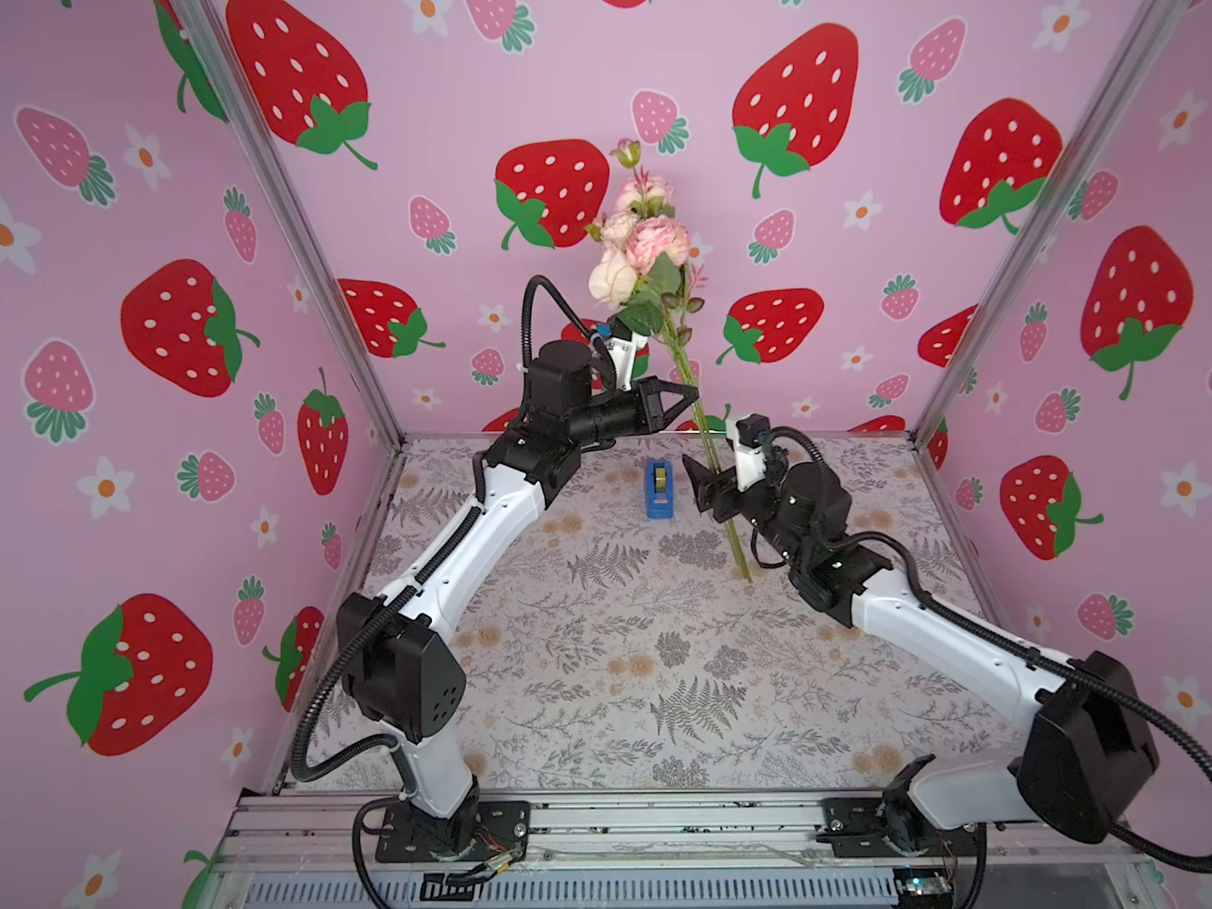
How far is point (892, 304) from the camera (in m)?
1.036
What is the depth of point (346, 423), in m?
1.081
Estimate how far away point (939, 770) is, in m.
0.621
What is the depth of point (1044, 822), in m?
0.462
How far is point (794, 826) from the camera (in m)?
0.769
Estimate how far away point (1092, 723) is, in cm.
41.4
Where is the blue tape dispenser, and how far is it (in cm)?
(660, 475), 108.5 cm
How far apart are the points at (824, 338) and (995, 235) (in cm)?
30.8
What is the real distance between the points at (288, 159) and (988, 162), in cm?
105.9
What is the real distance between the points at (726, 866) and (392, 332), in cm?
104.3
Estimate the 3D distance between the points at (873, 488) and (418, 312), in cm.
96.7
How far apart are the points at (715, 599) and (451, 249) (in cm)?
75.8
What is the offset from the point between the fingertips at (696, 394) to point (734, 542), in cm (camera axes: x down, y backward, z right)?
20.0, -8.0, 6.4
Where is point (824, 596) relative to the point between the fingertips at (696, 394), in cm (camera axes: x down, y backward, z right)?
23.7, 12.4, 12.2
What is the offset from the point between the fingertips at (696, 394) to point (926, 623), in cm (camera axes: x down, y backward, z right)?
24.8, 19.7, 19.1
